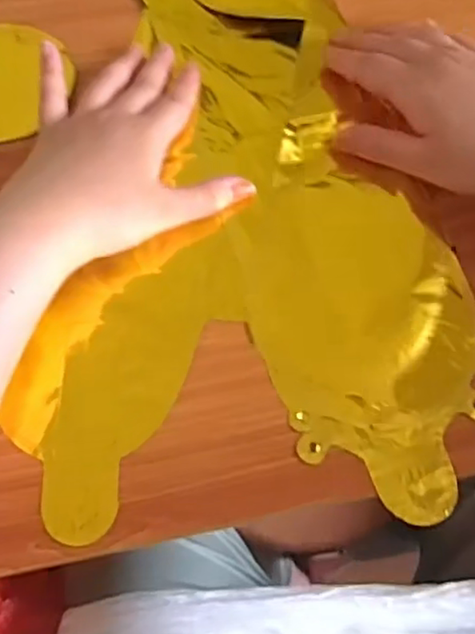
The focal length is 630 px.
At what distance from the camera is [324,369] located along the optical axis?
1.126 ft

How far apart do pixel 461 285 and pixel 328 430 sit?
11.3cm

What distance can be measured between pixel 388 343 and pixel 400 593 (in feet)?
0.875

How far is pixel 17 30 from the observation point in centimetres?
42.1

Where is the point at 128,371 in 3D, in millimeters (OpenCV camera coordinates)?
(-60, 30, 354)

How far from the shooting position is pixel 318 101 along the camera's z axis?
0.406 metres

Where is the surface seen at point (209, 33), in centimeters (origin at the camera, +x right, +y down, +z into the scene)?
(-1.9, -19.4, 42.3)

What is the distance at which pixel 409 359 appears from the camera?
1.119 feet

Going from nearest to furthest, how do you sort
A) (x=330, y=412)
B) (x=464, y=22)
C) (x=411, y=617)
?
1. (x=330, y=412)
2. (x=464, y=22)
3. (x=411, y=617)

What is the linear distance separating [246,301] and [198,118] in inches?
5.14

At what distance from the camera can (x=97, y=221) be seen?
0.334 meters

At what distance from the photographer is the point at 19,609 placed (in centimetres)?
54.3

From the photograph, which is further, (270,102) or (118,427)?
(270,102)

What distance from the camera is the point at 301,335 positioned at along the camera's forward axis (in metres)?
0.351

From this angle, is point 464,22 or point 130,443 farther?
point 464,22

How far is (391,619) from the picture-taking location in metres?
0.504

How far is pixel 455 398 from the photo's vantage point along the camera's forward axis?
33.7cm

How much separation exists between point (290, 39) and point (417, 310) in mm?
207

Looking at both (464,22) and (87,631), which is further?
(87,631)

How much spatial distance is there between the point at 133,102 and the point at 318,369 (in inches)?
7.75

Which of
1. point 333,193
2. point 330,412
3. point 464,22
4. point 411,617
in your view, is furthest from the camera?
point 411,617

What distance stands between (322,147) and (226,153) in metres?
0.060

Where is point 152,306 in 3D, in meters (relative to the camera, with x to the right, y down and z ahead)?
(-0.049, -0.007, 0.369)
